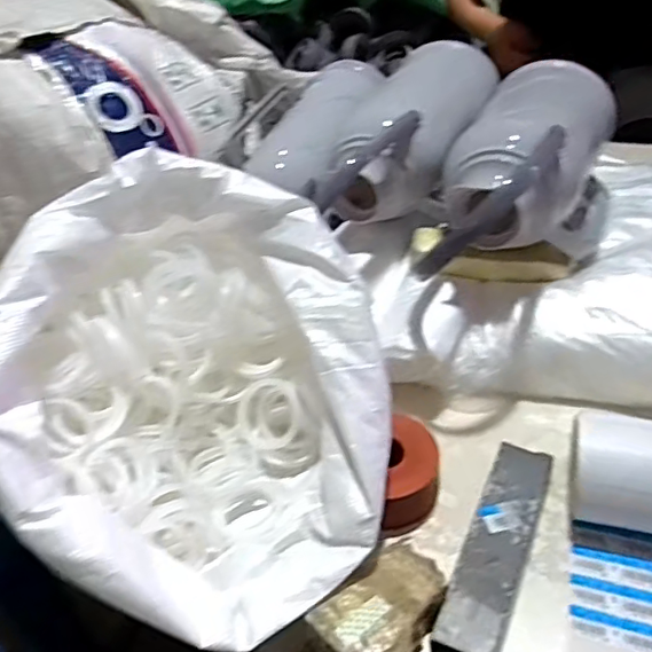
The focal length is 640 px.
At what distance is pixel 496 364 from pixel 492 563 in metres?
0.210

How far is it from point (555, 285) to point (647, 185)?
0.294 m

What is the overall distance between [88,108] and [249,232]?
33.3 centimetres

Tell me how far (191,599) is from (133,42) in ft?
2.333

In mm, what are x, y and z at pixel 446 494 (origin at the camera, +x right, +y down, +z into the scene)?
(111, 156, 611)

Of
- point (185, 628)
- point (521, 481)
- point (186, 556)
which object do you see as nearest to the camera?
point (185, 628)

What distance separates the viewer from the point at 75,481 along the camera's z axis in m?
0.508

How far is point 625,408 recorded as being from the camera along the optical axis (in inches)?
25.97

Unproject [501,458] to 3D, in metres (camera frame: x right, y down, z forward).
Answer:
(0.161, 0.121, 0.605)

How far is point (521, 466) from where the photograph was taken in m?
0.592

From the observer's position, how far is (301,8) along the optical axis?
2041 millimetres

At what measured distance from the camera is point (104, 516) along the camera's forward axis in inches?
18.92

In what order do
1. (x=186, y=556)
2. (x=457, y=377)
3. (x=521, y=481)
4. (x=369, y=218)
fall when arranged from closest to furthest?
1. (x=186, y=556)
2. (x=521, y=481)
3. (x=457, y=377)
4. (x=369, y=218)

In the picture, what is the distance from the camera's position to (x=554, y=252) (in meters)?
0.718

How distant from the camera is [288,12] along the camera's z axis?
6.686ft

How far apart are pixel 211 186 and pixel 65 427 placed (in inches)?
9.70

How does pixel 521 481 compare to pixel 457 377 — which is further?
pixel 457 377

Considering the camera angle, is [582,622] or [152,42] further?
[152,42]

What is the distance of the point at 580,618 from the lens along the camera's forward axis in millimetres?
513

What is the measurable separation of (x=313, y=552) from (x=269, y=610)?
0.174ft

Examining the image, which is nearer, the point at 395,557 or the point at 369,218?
the point at 395,557

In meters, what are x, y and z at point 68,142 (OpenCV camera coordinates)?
(-0.310, -0.220, 0.742)

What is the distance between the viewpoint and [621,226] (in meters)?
0.736
